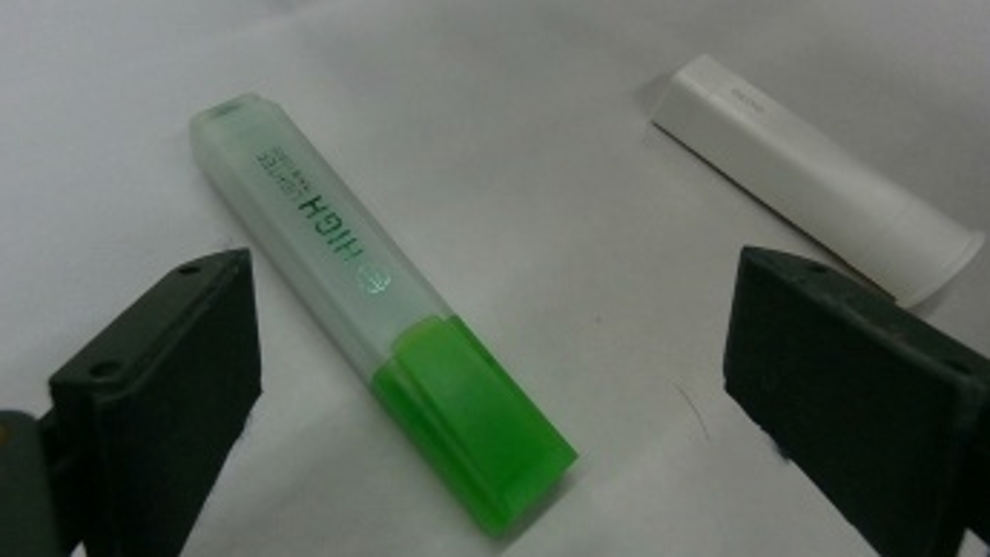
Prompt: Jaw opening for the white tube at pixel (810, 182) in centimetres? Just the number.
Response: 2.4

Prompt: Please compute the straight-line distance between the green highlighter at pixel (391, 311) and the white tube at pixel (810, 182). Measure in centimetres. Just the number.
Response: 12.1

Prompt: The white tube at pixel (810, 182): how long in centimetres? Just the number.
Response: 10.2

Prompt: Which one is more distant from the lens: the white tube at pixel (810, 182) or the green highlighter at pixel (391, 311)?
Response: white tube

